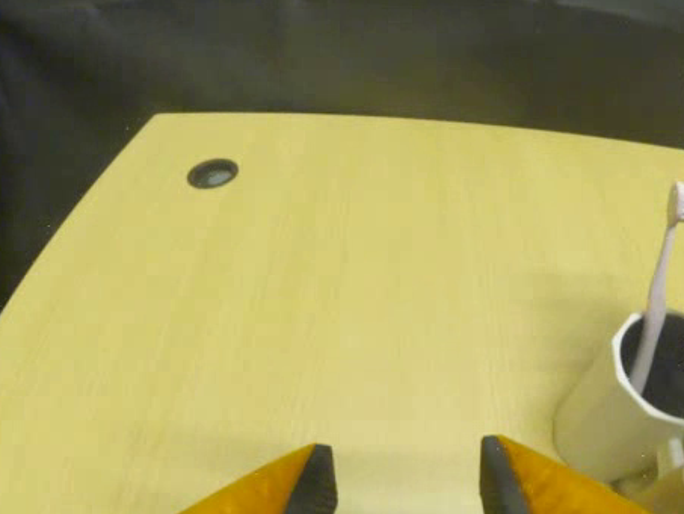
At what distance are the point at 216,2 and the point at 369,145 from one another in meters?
0.310

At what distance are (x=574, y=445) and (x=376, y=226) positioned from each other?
0.937 ft

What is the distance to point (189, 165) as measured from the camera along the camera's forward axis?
0.544 metres

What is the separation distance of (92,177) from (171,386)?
2.078 ft

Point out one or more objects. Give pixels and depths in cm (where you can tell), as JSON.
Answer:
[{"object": "white cup", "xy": [613, 414], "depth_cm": 22.1}, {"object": "desktop", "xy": [326, 300], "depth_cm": 39.1}, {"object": "toothbrush", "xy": [663, 275]}]

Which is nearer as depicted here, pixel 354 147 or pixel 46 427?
pixel 46 427

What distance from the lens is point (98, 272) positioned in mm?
412

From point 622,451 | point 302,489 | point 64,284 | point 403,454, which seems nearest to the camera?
point 302,489

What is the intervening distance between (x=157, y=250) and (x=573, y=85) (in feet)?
1.807

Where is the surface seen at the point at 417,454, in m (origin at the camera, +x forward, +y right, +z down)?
(0.288, 0.047, 0.146)

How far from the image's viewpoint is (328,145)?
57.3 cm

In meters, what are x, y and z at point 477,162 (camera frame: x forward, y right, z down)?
(0.546, 0.160, -0.127)

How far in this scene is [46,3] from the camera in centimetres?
55.7

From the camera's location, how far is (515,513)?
0.099 metres

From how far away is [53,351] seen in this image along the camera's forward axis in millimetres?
344

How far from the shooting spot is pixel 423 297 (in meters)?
0.393

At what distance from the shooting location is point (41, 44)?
0.612 meters

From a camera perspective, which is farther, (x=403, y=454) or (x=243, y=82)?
(x=243, y=82)
